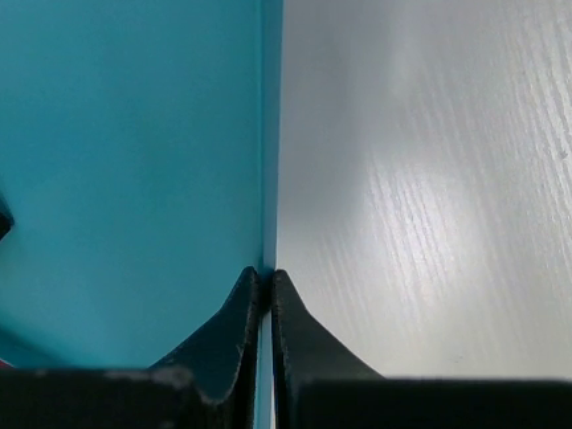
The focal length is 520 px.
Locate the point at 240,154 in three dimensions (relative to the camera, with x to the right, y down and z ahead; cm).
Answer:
(-1.3, -1.7, 14.7)

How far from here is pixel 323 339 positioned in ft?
0.300

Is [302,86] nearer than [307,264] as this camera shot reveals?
Yes

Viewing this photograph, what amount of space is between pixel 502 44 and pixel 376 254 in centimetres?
11.2

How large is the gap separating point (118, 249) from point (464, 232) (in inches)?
6.18

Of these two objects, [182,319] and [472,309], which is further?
[472,309]

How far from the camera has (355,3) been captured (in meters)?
0.226

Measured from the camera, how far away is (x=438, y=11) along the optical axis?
0.712 feet

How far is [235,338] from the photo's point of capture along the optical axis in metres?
0.091

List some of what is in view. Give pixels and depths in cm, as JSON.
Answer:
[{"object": "lid", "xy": [88, 95], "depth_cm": 16.7}]

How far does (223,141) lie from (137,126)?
1.34 inches

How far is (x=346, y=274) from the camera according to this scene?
274 millimetres

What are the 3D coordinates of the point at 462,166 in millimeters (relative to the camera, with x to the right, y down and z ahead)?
(80, -22, 236)

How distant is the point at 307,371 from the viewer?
0.247 ft

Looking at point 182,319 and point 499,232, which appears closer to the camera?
point 182,319

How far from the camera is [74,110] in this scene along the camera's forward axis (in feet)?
0.566

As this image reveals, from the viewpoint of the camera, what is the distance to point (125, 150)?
0.171 meters

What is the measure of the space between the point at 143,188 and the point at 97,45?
0.047 m
